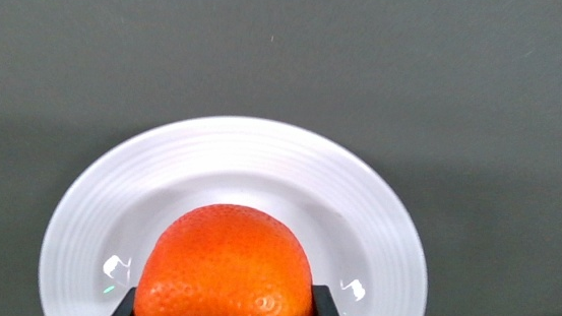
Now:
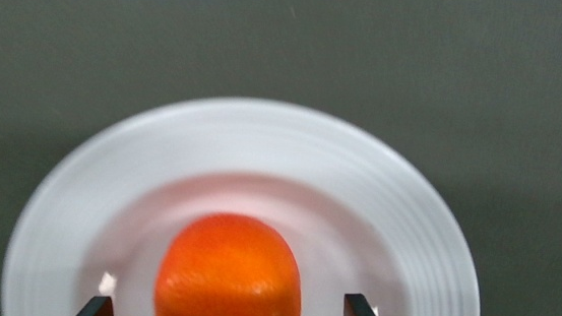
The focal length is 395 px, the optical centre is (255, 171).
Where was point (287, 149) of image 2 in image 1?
[269, 155]
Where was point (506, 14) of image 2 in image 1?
[451, 39]
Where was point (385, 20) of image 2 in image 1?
[351, 45]
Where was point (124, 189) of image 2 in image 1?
[136, 188]
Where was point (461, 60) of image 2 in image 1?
[415, 77]
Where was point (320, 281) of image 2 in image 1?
hidden
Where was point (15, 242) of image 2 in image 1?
[47, 232]
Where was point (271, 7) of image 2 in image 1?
[256, 34]
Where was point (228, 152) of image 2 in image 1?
[221, 158]
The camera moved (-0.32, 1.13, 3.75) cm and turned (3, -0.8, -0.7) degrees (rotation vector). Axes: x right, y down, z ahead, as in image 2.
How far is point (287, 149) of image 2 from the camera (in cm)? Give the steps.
Match in image 1: (269, 155)
Lens distortion: small
With the camera's turn undone = (269, 155) rotated by (-3, 0.8, 0.7) degrees = (275, 176)
Shift in y = 176 - 149 = 27 px
Pixels from centre = 176 - 171 = 5 px
Depth = (focal length * move down - pixels from centre * move ahead) / shift = (395 * 1.13 - 5 * 3.75) / 27 = (446.35 - 18.75) / 27 = 427.6 / 27 = 15.8 cm
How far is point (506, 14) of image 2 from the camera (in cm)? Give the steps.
Match in image 1: (451, 39)
Lens distortion: small
With the camera's turn undone = (451, 39) rotated by (-3, 0.8, 0.7) degrees = (456, 63)
Shift in x = 456 - 506 = -50 px
Pixels from centre = 456 - 255 = 201 px
Depth = (focal length * move right - pixels from centre * move ahead) / shift = (395 * (-0.32) - 201 * 3.75) / (-50) = (-126.4 - 753.75) / (-50) = -880.15 / (-50) = 17.6 cm
